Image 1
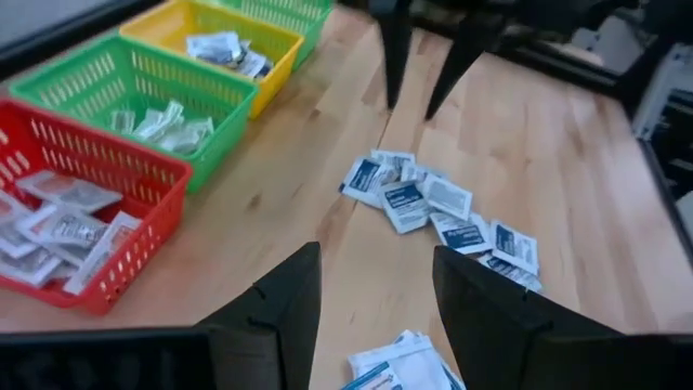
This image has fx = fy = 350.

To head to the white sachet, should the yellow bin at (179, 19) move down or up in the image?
Down
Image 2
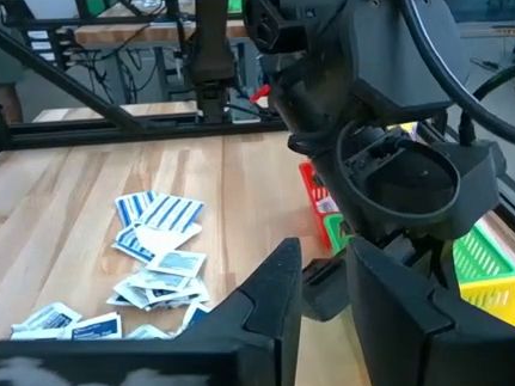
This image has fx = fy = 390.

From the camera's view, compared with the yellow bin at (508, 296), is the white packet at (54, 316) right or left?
Left
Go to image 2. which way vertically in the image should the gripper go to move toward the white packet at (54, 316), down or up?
Down
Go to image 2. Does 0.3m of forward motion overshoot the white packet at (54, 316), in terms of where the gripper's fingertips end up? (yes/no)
Yes
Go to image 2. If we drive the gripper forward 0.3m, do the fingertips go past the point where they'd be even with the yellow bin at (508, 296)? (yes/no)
Yes
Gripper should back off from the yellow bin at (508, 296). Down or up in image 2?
Up
